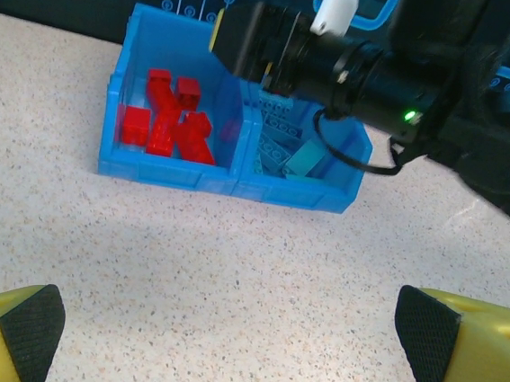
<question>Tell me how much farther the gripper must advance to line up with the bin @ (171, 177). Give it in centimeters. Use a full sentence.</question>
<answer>For the fingertips to be even with the bin @ (171, 177), the arm must advance 27.9 centimeters.</answer>
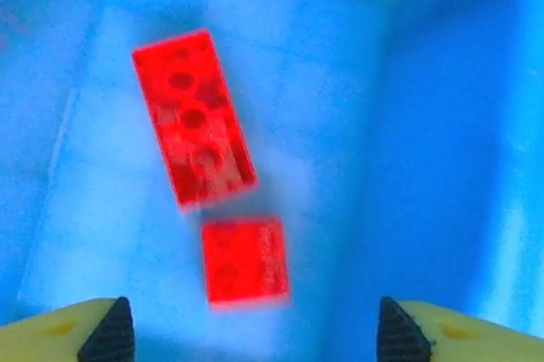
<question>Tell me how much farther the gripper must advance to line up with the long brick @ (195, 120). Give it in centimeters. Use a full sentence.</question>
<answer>For the fingertips to be even with the long brick @ (195, 120), the arm must advance 12.6 centimeters.</answer>
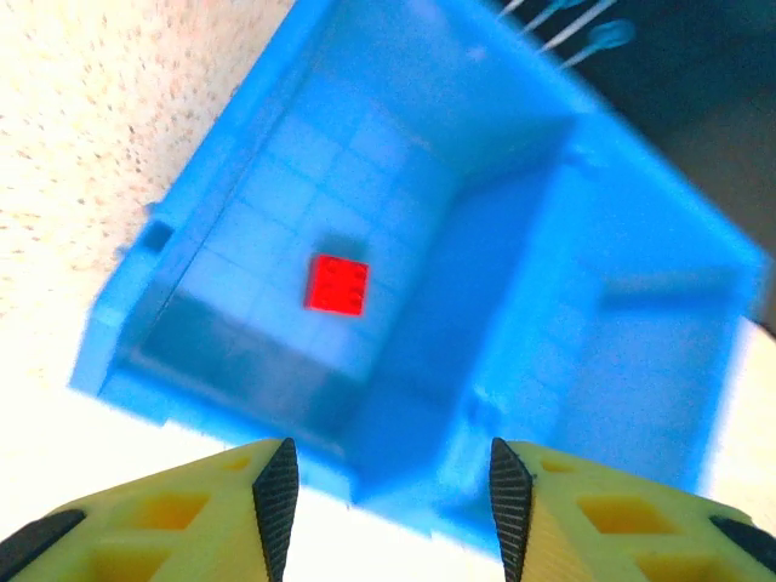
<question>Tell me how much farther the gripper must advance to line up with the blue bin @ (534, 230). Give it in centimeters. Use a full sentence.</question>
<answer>For the fingertips to be even with the blue bin, the arm must advance 14.4 centimeters.</answer>
